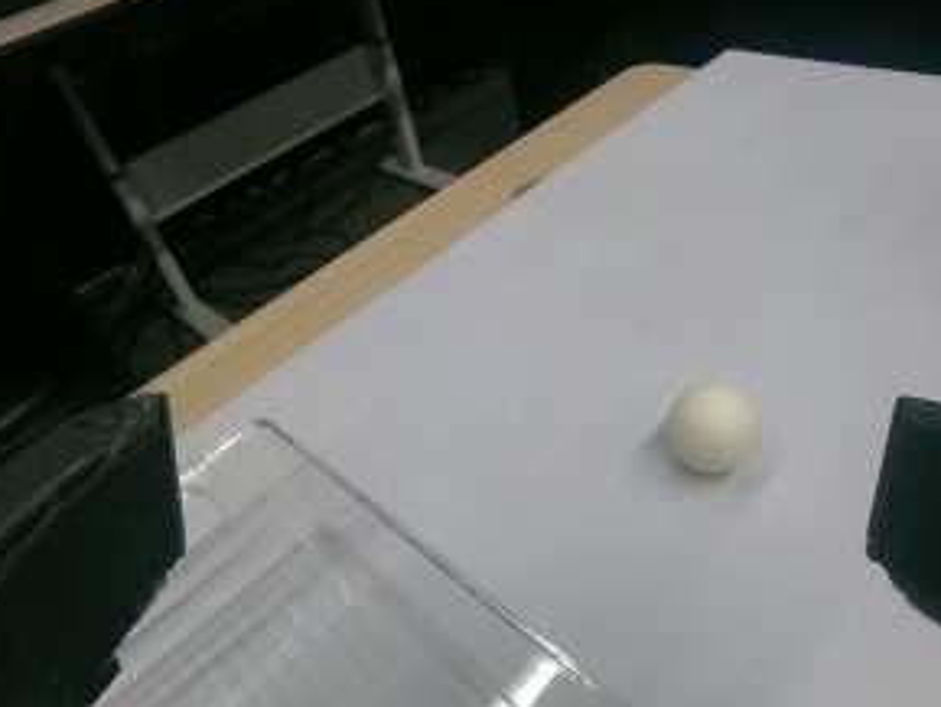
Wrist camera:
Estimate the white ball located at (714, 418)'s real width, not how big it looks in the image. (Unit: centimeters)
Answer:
4
